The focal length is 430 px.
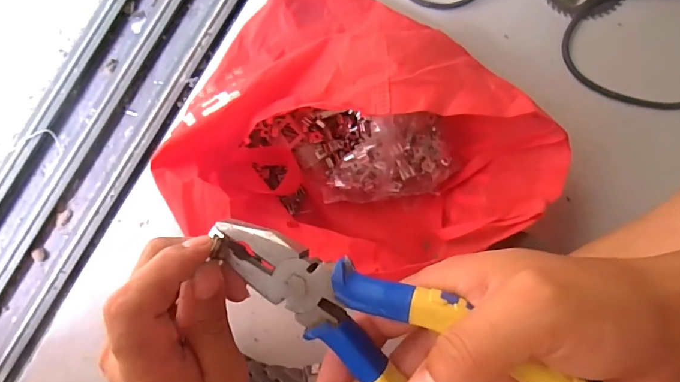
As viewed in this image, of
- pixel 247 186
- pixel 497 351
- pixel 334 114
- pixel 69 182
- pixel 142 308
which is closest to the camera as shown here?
pixel 497 351

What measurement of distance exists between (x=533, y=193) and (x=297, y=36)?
296 millimetres

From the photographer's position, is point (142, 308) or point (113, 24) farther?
point (113, 24)

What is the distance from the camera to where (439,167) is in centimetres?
45.8

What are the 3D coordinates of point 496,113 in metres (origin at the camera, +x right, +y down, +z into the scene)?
(0.144, -0.071, 0.392)

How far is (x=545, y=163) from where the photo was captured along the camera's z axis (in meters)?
0.424

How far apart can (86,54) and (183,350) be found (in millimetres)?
502

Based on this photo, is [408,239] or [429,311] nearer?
[429,311]

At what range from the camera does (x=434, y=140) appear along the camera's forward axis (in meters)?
0.461

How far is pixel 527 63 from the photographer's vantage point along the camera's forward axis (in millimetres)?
485

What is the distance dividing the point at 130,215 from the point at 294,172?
0.228m

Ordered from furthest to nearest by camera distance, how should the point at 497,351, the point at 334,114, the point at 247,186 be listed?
the point at 334,114, the point at 247,186, the point at 497,351

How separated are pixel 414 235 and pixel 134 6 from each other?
0.463 m

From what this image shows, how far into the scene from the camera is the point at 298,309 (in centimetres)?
20.6

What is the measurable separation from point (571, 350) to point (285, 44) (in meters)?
0.408

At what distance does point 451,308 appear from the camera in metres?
0.180

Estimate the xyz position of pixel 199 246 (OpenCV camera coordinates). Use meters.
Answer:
(-0.065, 0.026, 0.202)

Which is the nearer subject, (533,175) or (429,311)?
(429,311)

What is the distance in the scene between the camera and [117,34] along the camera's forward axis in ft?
1.876

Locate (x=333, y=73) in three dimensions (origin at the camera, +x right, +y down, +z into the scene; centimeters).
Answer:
(-0.6, -11.2, 40.9)

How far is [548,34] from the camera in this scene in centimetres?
47.7

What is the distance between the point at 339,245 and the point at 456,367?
0.263m

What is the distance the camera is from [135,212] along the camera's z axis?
541 millimetres
